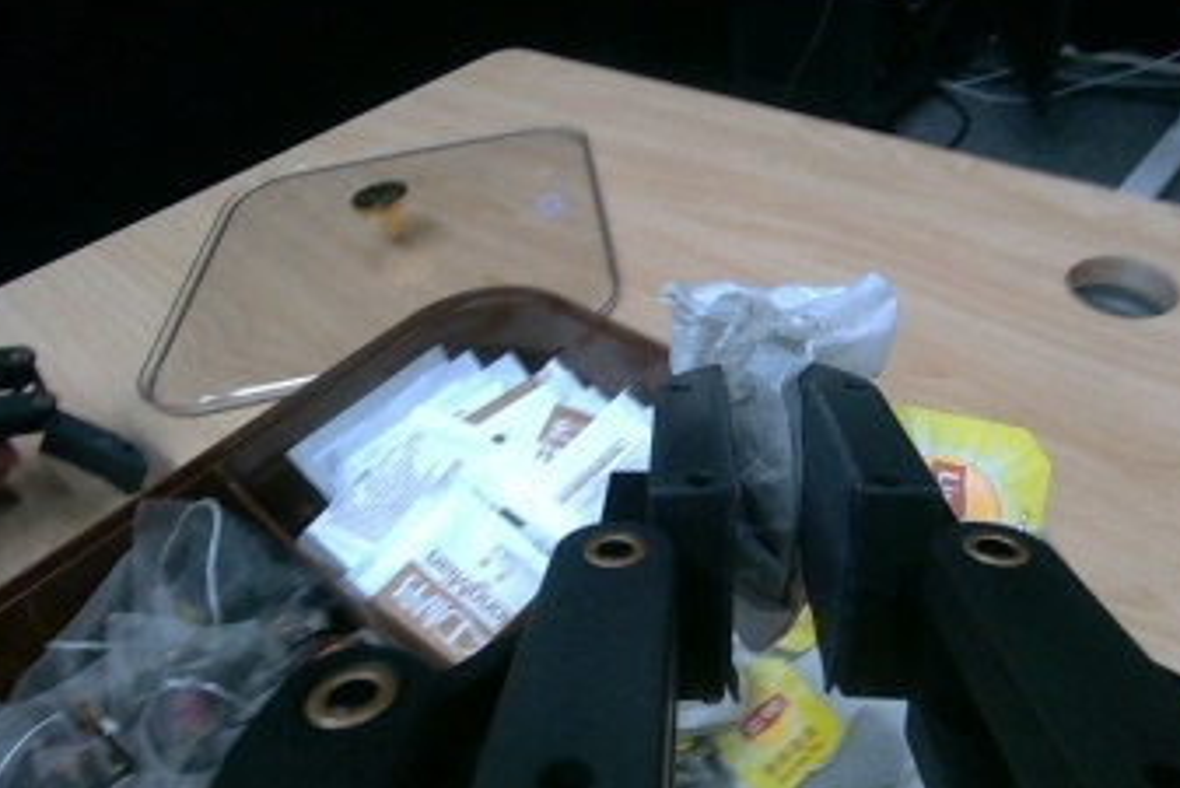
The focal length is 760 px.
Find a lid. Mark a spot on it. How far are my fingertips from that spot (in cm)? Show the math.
Where the fingertips would meet: pixel (745, 443), depth ≈ 11.2 cm
Lid: pixel (348, 243), depth ≈ 46.6 cm
Ahead = object depth - fingertip depth = 46.6 - 11.2 = 35.4 cm
Right of the fingertips ≈ -21.6 cm
Down from the fingertips ≈ -10.2 cm
Total distance = sqrt(ahead^2 + right^2 + down^2) = sqrt(35.4^2 + (-21.6)^2 + (-10.2)^2) = 42.7 cm
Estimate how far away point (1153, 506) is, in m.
0.274
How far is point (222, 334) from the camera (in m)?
0.412
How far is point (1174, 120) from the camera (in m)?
1.677
